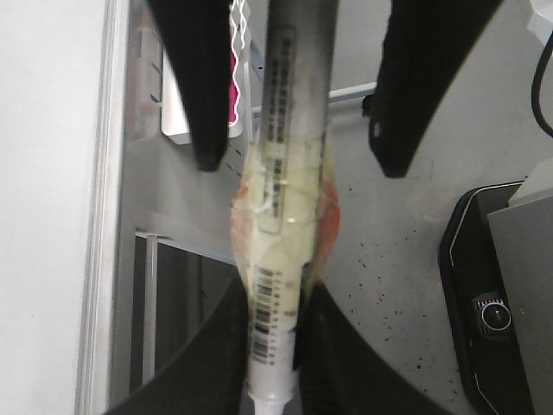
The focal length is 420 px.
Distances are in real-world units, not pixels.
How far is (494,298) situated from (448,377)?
24.2 cm

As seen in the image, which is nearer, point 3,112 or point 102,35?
point 3,112

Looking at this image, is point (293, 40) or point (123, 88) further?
point (123, 88)

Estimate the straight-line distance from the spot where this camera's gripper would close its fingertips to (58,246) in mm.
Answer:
194

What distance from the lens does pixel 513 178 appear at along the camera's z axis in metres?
1.012

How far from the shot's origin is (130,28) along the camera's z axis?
0.334 m

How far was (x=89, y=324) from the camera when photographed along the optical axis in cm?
25.8

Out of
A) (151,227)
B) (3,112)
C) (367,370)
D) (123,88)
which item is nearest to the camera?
(367,370)

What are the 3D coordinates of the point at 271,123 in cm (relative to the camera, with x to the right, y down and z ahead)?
(-0.1, -1.3, 8.5)

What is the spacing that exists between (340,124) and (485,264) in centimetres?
52.2

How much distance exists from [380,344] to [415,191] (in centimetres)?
37.3

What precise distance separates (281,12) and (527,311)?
0.762 metres

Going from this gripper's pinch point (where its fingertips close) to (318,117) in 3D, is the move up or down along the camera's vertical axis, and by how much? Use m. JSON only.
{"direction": "up", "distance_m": 0.048}

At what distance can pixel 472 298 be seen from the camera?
83.3 centimetres

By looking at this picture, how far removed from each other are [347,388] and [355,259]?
1001mm

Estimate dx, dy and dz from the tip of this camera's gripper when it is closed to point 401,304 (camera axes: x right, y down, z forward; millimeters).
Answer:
(286, 229, 867)

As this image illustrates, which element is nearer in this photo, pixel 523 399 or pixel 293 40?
pixel 293 40

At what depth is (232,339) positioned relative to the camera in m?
0.082

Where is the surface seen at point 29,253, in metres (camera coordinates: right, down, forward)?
(-0.142, 0.036, 0.247)

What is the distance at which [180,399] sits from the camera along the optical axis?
0.062 m

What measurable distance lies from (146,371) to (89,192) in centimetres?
16.9

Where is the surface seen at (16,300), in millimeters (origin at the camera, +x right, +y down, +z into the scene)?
(-143, 60, 237)

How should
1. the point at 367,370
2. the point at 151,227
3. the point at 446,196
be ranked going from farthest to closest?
the point at 446,196
the point at 151,227
the point at 367,370

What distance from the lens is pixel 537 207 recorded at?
619 mm

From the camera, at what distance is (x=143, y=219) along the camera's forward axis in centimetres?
37.8

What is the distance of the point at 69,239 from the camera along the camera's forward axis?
0.264 m

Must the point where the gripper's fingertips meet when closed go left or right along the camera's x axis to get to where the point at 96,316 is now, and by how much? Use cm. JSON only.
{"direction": "left", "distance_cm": 11.0}
